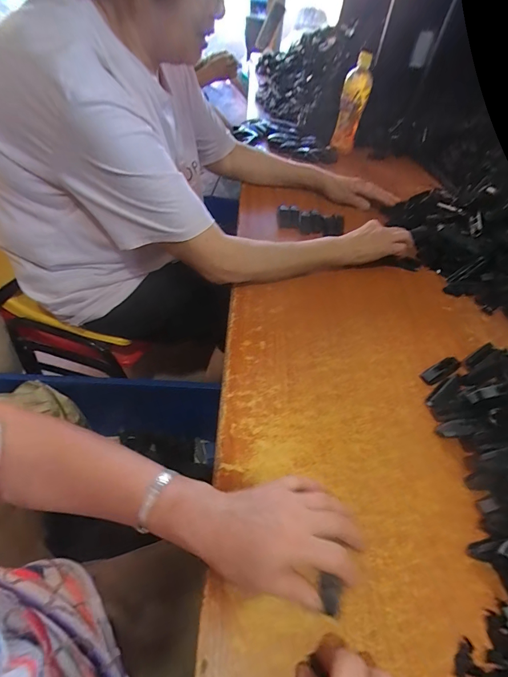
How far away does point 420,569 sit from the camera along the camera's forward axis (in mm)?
344

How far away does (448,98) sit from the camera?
101.2 cm

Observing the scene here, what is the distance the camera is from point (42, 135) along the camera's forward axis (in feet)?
1.547

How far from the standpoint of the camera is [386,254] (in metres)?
0.626

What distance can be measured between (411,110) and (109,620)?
1392 millimetres

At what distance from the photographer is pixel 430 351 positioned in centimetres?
53.7

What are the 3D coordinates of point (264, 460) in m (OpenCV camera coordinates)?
(0.012, 0.144, 0.401)

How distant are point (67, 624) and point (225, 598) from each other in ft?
0.517

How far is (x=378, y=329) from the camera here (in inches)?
21.69

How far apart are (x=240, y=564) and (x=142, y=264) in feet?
1.728

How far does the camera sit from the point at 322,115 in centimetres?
103.1

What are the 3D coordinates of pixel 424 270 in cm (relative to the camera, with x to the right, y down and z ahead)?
(32.9, -13.2, 66.0)

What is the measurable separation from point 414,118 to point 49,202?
1.088 meters

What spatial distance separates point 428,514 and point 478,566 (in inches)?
2.37

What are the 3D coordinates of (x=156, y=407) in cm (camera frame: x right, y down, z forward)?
(-23.5, 16.8, 82.5)

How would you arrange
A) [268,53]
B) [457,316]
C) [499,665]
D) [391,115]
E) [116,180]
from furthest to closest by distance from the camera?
[268,53]
[391,115]
[457,316]
[116,180]
[499,665]

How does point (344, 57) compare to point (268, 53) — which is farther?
point (268, 53)

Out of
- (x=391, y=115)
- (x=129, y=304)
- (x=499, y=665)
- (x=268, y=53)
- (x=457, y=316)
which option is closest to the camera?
(x=499, y=665)

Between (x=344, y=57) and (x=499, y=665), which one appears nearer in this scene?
(x=499, y=665)

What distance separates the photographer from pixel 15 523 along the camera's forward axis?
0.749 meters

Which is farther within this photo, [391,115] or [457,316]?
[391,115]

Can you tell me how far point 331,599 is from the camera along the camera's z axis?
314 millimetres

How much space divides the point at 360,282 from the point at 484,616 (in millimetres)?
472
